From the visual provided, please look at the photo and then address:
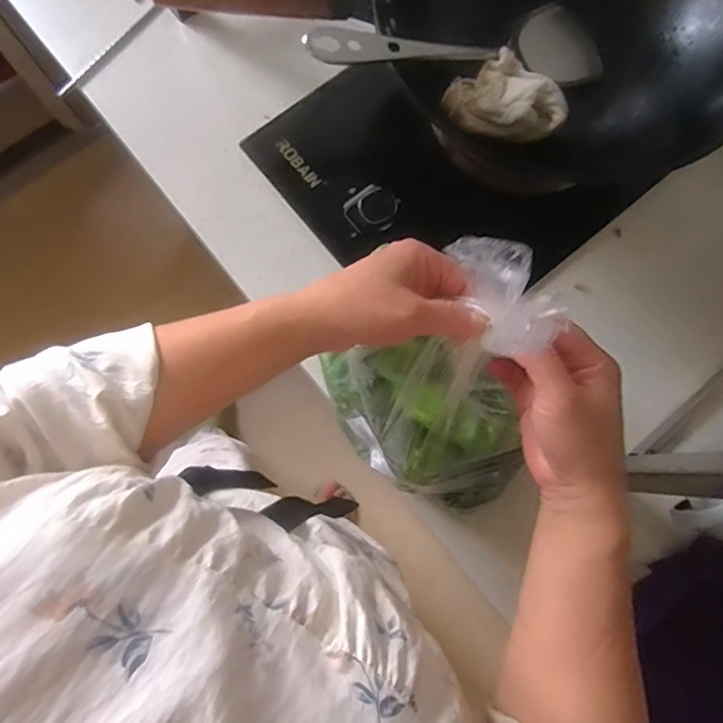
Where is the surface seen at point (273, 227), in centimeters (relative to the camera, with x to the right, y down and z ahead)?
(-9.1, -13.9, 58.7)

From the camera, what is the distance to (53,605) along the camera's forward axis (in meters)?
0.206

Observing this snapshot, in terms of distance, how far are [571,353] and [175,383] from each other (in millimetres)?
231

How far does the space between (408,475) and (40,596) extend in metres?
0.265

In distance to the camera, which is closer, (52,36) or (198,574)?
(198,574)

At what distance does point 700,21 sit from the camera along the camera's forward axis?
52.5 centimetres

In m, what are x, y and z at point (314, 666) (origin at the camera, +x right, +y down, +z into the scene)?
(-0.019, 0.126, 0.243)

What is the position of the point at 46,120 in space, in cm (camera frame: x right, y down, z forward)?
(-71.2, -54.6, 127.8)

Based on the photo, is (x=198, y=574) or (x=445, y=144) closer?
(x=198, y=574)

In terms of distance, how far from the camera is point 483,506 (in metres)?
0.527

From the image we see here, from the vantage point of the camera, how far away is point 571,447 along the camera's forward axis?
31.8cm

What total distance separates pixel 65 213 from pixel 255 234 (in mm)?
1106

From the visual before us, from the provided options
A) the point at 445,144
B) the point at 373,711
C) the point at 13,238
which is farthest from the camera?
the point at 13,238

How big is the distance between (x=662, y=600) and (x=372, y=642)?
371 millimetres

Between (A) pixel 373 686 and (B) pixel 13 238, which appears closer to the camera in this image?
(A) pixel 373 686

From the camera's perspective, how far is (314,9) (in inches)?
18.67

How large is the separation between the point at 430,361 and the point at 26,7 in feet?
2.126

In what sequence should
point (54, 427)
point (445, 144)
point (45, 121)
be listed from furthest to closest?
point (45, 121), point (445, 144), point (54, 427)

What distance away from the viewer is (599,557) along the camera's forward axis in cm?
31.9

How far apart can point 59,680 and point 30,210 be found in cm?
149.0

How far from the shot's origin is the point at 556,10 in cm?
56.4

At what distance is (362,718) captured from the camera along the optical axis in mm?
231

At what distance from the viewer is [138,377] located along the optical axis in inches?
12.57
